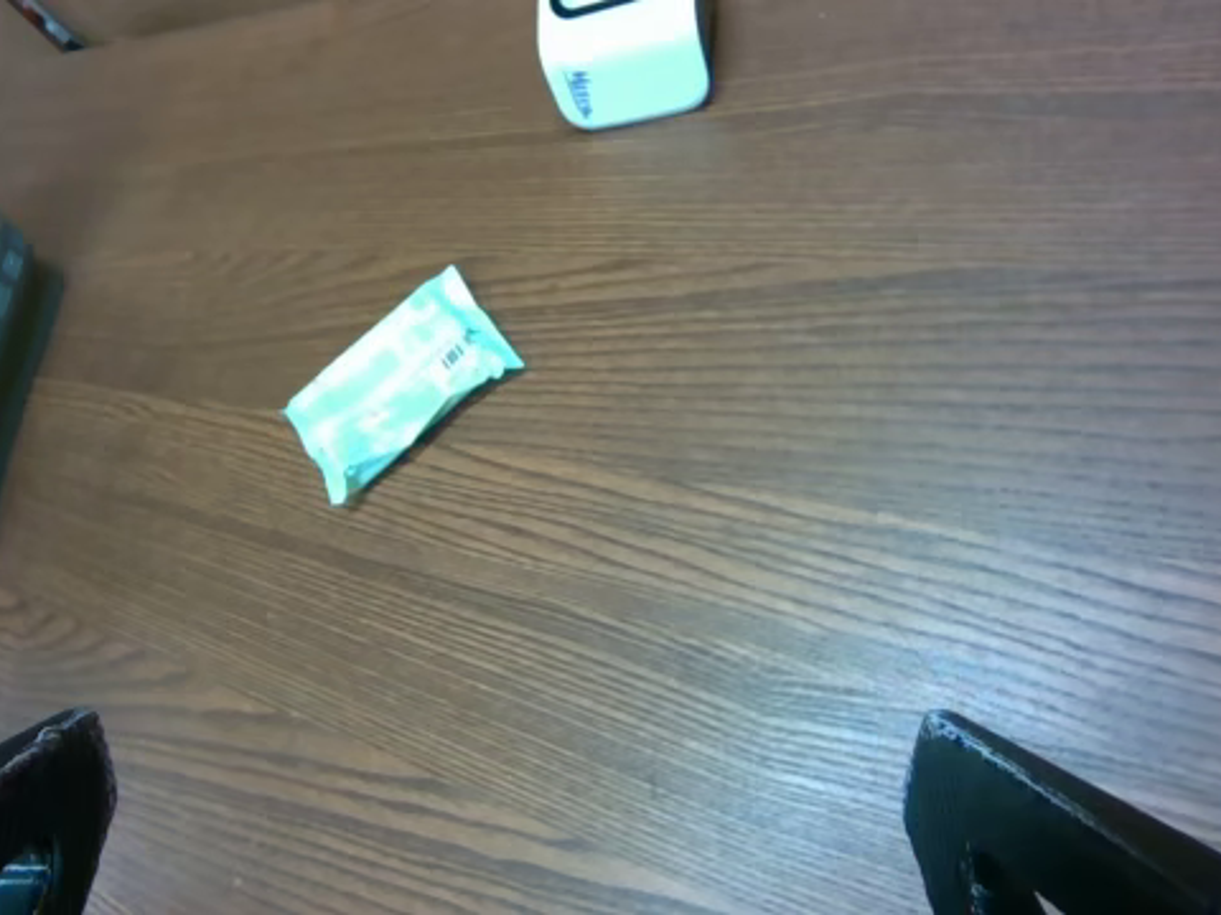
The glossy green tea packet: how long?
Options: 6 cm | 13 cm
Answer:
13 cm
